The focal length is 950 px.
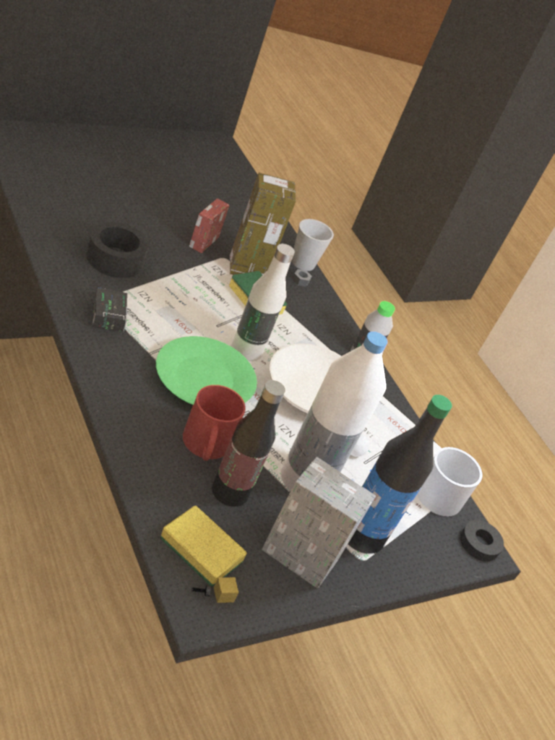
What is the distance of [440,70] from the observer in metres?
2.935

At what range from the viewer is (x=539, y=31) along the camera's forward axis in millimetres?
2573

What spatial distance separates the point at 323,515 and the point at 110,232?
0.772 m

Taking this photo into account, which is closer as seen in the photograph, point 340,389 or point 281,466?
point 340,389

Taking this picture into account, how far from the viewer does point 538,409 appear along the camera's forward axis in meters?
2.880

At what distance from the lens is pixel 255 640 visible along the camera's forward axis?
130.6 cm

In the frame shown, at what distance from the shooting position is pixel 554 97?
2.761 metres

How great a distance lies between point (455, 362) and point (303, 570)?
1.763 m

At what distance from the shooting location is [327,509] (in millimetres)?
1296

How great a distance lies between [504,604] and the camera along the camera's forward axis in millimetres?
2353

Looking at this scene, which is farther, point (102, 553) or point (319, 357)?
point (102, 553)

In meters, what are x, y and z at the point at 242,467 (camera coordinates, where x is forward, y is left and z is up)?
(1.387, 0.051, -0.144)

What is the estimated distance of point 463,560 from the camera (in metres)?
1.514

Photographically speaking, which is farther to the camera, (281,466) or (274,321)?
(274,321)

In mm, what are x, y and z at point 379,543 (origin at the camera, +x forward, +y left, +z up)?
(1444, -155, -264)

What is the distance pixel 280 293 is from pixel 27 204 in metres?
0.571

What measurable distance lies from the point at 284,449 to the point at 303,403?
0.122m
